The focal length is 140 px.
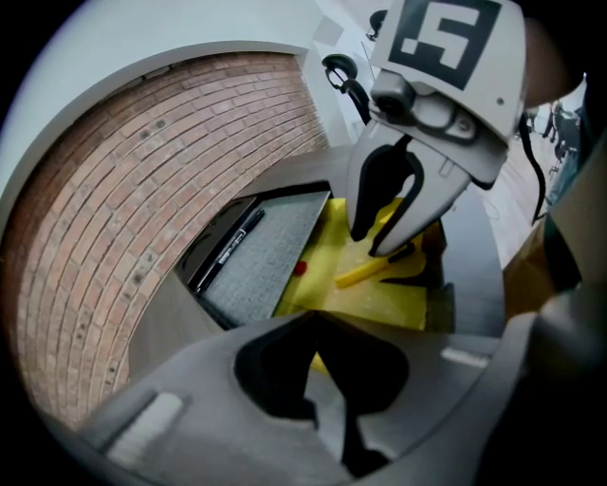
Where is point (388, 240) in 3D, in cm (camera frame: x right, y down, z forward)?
(5.9, -0.1, 9.6)

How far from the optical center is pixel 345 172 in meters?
0.355

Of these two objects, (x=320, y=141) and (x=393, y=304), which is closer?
(x=393, y=304)

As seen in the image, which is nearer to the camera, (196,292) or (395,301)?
(395,301)

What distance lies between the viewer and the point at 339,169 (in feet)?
1.253

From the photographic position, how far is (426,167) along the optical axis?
0.070 m

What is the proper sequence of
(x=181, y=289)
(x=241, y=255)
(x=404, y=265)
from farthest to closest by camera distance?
(x=181, y=289), (x=241, y=255), (x=404, y=265)

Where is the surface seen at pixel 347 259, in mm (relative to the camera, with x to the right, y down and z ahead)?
(52, 24, 183)

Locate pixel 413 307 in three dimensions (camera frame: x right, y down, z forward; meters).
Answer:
(0.106, 0.066, 0.118)

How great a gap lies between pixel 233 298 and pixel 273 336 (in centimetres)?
9.4

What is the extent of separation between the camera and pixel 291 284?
0.186 m

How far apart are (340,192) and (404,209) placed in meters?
0.232

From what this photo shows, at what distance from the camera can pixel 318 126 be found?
3.063ft

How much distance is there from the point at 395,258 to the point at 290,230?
0.417 feet

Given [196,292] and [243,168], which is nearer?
[196,292]

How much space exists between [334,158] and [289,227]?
40.6 cm

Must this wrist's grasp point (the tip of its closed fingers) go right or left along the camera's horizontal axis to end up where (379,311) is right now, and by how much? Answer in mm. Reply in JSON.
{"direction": "right", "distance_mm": 65}

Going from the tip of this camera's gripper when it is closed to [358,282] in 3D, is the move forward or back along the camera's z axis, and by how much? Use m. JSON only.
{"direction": "forward", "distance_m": 0.048}

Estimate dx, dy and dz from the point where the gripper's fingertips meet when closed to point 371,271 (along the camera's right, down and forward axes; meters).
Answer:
(0.064, -0.020, 0.042)

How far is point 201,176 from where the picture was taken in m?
0.471

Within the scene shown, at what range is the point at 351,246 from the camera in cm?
19.4

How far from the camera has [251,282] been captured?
0.139 m

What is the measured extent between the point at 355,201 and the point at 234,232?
0.189m

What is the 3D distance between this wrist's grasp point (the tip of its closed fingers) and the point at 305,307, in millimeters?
56

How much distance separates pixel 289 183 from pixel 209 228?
0.283 m

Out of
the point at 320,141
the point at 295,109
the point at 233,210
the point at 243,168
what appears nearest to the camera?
the point at 233,210

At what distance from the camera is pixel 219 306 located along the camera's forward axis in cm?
13.4
